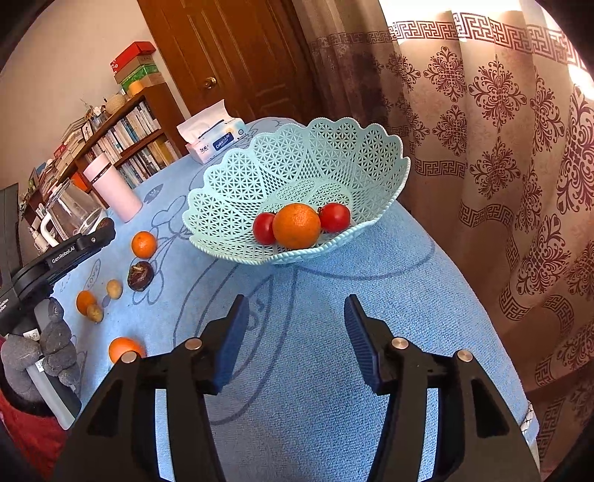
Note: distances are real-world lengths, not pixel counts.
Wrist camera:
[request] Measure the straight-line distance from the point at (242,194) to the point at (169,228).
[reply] 14 cm.
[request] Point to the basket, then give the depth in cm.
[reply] (259,163), 28 cm
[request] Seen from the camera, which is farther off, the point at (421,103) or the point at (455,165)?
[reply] The point at (455,165).
